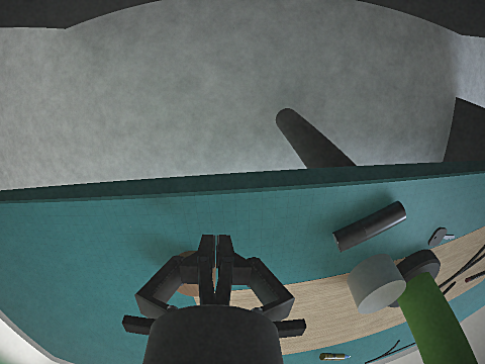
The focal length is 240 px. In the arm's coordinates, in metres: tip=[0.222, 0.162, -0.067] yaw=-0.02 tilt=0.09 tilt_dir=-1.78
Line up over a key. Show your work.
Key: pixel (439, 235)
Spot straight below the gripper: (216, 224)
Error right in the picture ≈ 0.254 m
Error up in the picture ≈ -0.024 m
Picture right, in the arm's axes = (cos(yaw), sin(yaw)) = (cos(-0.02), sin(-0.02)) = (1.000, -0.020)
Picture up, in the arm's axes = (-sin(yaw), cos(yaw)) = (0.020, 1.000)
Move = error right * picture right + error up * picture up = 0.254 * (1.000, -0.020) + (-0.024) * (0.020, 1.000) = (0.254, -0.029) m
New position = tip + move = (0.222, 0.162) + (0.254, -0.029) = (0.476, 0.133) m
Length of the move = sqrt(0.254^2 + (-0.029)^2) = 0.256 m
Already lined up (within 0.02 m)? 0.256 >= 0.02, so no
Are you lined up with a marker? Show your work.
Marker: pixel (333, 356)
Spot straight below the gripper: (216, 224)
Error right in the picture ≈ 0.221 m
Error up in the picture ≈ -0.323 m
Picture right, in the arm's axes = (cos(yaw), sin(yaw)) = (cos(-0.02), sin(-0.02)) = (1.000, -0.020)
Picture up, in the arm's axes = (-sin(yaw), cos(yaw)) = (0.020, 1.000)
Move = error right * picture right + error up * picture up = 0.221 * (1.000, -0.020) + (-0.323) * (0.020, 1.000) = (0.215, -0.327) m
New position = tip + move = (0.222, 0.162) + (0.215, -0.327) = (0.437, -0.165) m
Length of the move = sqrt(0.215^2 + (-0.327)^2) = 0.391 m
Lined up (within 0.02 m)? 0.391 >= 0.02, so no
